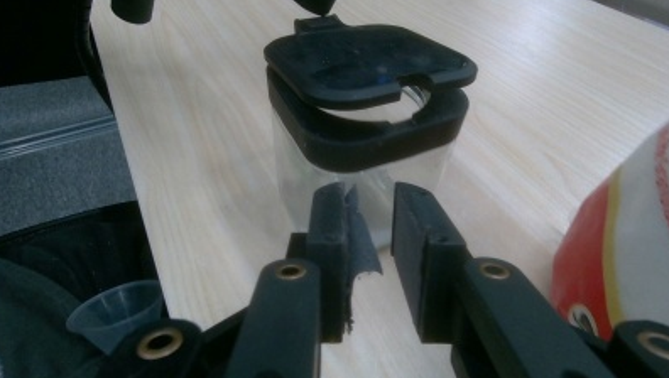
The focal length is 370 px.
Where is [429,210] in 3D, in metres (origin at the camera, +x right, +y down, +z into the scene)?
(0.022, 0.005, 0.086)

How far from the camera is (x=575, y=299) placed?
0.476 feet

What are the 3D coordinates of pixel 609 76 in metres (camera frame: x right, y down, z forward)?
(0.259, -0.106, 0.342)

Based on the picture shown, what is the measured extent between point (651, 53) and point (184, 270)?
0.49 m

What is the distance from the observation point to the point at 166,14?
1.247 feet

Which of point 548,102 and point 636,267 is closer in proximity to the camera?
point 636,267

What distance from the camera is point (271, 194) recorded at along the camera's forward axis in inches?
8.71

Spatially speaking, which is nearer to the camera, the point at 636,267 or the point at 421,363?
the point at 636,267

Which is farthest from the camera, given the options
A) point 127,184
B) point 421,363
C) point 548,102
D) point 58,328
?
point 127,184

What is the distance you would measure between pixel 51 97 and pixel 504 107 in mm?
1571

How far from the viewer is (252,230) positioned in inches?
8.02

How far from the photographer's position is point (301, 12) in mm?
400

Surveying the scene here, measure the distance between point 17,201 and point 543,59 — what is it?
4.176 ft

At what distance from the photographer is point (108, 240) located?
1.081 feet

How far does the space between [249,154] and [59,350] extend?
7.32 inches

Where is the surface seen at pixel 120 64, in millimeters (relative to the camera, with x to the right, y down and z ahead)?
(-182, -106, 311)

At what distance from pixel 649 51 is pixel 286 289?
0.50 meters

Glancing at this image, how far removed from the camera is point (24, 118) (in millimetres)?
1236

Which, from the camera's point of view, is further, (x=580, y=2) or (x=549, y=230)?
(x=580, y=2)

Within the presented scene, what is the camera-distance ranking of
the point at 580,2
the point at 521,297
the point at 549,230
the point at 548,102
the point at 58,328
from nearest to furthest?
the point at 521,297 → the point at 549,230 → the point at 58,328 → the point at 548,102 → the point at 580,2

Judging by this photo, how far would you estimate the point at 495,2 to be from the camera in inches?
17.85

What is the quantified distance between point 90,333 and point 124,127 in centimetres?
14.4

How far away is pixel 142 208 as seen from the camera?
0.21m
